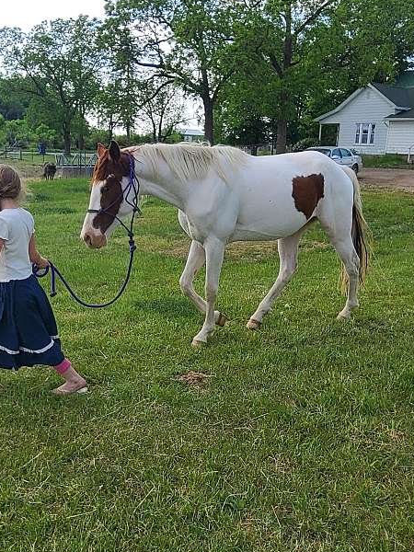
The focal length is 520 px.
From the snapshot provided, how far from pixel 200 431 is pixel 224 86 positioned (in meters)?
18.3

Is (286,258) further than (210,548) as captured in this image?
Yes

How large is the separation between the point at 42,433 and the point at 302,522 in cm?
160

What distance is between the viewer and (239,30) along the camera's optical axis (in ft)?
52.5

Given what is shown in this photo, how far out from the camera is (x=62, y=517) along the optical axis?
247cm

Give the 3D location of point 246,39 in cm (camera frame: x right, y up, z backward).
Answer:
(125, 756, -1618)

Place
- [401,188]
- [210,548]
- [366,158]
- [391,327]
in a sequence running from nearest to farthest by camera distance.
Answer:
[210,548]
[391,327]
[401,188]
[366,158]

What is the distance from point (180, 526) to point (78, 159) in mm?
30317

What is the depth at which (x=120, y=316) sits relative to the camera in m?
5.29

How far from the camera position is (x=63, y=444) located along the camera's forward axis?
9.99 feet

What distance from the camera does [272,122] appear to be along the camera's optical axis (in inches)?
1453

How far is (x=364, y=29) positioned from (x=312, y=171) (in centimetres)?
1296

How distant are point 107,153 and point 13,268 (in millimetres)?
1217

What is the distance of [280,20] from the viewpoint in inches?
655

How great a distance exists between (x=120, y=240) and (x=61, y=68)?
31.0 meters

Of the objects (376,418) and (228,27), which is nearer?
(376,418)

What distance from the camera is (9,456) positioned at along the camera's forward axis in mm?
2925

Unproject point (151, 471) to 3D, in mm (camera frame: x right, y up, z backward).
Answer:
(-300, -1046, -2825)

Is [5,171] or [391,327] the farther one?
[391,327]

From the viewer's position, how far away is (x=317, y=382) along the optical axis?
153 inches

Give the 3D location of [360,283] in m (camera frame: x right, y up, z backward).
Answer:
(1.68, -0.08, -5.70)

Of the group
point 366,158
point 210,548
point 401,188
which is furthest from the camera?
point 366,158

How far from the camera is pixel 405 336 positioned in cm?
480
